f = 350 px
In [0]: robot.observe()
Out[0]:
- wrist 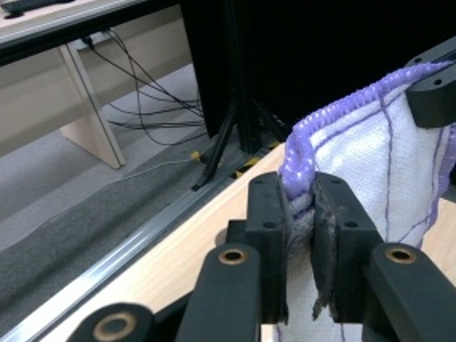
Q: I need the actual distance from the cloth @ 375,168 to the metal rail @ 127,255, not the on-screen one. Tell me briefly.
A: Estimated: 4.3 feet.
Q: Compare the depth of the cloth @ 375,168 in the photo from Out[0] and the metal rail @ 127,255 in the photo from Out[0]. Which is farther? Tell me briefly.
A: That's the metal rail.
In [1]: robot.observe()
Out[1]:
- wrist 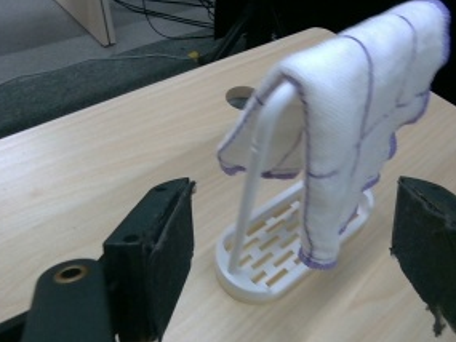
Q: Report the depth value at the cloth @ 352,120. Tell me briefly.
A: About 0.5 feet from the camera.
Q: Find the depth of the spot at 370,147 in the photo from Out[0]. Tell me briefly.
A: Maybe 0.4 feet.
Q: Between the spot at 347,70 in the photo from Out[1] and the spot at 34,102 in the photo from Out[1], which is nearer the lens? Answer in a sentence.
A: It looks like the spot at 347,70 in the photo from Out[1] is nearer.
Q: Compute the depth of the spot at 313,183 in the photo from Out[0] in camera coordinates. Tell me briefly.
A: It's about 0.3 feet away.
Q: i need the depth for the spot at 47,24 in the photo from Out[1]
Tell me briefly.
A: Roughly 5.5 feet from the viewpoint.
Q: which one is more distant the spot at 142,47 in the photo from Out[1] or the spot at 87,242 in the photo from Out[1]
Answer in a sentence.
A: The spot at 142,47 in the photo from Out[1] is farther.
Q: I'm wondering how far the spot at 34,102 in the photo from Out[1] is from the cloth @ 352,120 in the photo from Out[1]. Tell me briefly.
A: About 4.6 feet apart.
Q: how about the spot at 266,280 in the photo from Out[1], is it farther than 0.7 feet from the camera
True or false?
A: true
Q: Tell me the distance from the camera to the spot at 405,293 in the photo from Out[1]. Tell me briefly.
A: Looks like 0.9 feet.
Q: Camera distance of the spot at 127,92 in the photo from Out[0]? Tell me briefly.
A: Roughly 5.5 feet from the viewpoint.
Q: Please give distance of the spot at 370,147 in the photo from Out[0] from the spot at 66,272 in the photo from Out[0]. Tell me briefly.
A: roughly 4.6 feet
